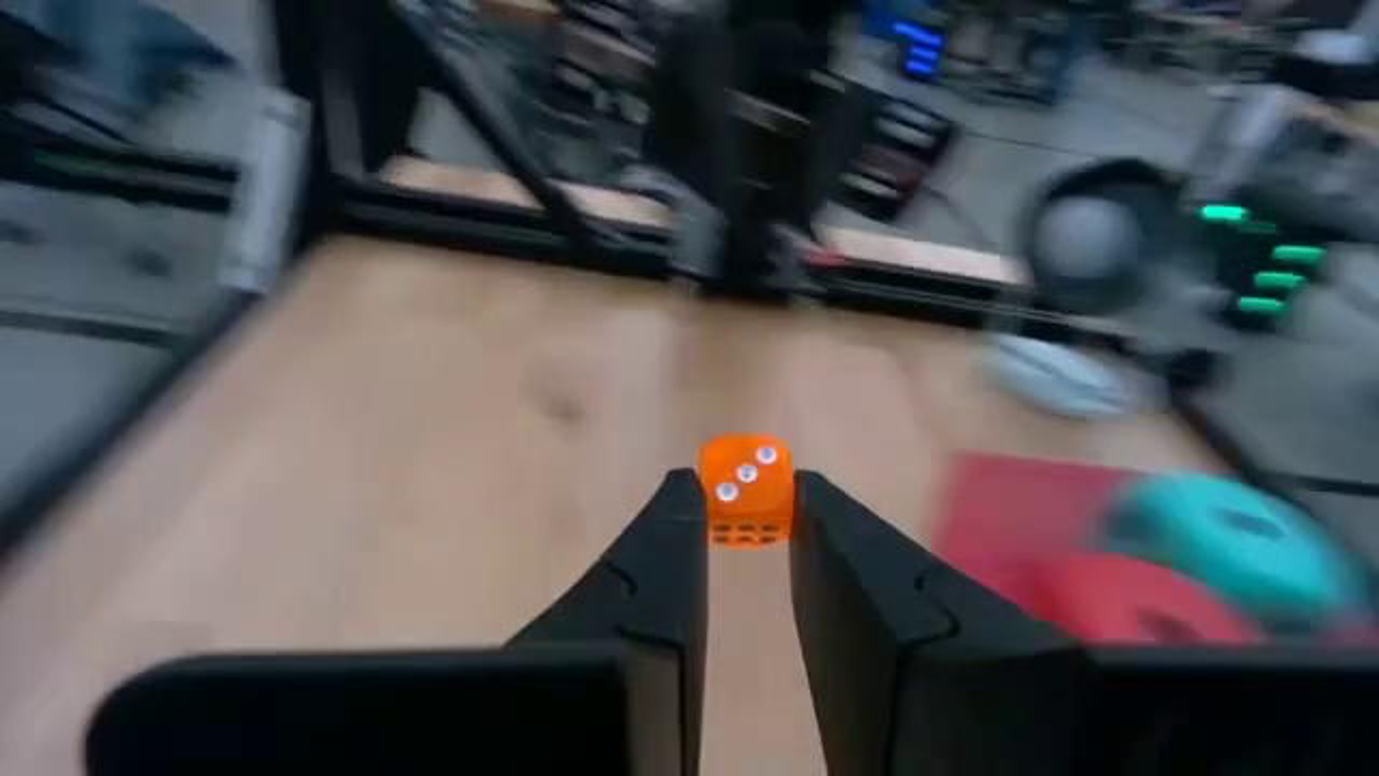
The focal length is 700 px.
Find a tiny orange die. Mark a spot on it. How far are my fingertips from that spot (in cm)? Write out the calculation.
Where the fingertips would meet: at (754, 502), depth ~ 10.9 cm
Tiny orange die: at (748, 494), depth ~ 10.4 cm
Forward = object depth - fingertip depth = 10.4 - 10.9 = -0.5 cm
Right of the fingertips ~ -0.1 cm
Down from the fingertips ~ -0.2 cm
Distance = sqrt(forward**2 + right**2 + down**2) = sqrt((-0.5)**2 + (-0.1)**2 + (-0.2)**2) = 0.5 cm
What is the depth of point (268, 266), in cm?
50.6
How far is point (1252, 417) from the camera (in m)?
2.315
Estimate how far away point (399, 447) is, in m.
0.397
